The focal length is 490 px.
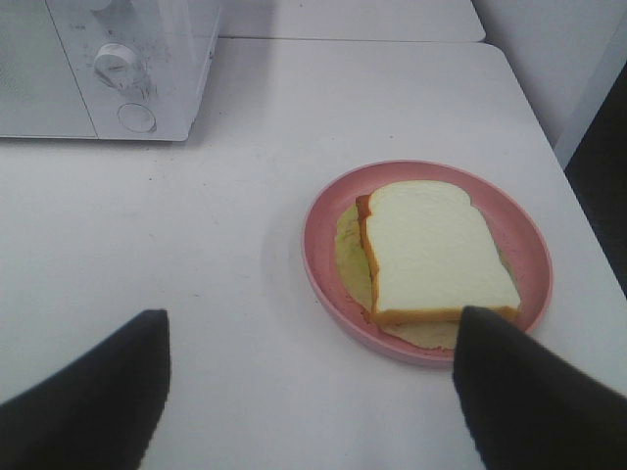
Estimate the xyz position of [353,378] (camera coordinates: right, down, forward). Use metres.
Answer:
(0.030, 0.122, 0.368)

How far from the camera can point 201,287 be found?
41.8 cm

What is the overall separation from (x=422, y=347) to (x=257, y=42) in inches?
19.20

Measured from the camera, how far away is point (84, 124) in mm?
503

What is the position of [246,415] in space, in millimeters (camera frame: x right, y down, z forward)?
(-47, 142, 349)

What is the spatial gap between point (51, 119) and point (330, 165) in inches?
11.31

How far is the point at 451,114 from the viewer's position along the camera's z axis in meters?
0.588

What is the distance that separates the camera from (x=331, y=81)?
0.627 m

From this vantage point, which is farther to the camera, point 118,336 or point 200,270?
point 200,270

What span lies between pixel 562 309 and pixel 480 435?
350 millimetres

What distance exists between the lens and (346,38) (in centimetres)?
69.9

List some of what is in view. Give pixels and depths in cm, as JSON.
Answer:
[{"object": "round pink plate", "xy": [323, 230], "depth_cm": 45.1}, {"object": "sandwich", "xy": [436, 253], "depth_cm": 38.8}]

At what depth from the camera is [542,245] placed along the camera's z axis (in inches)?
16.70

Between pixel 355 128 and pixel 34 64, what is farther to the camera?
pixel 355 128

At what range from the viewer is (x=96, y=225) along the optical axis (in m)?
0.461

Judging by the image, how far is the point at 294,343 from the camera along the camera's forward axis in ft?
1.264

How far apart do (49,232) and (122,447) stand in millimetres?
419

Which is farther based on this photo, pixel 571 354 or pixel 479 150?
pixel 479 150
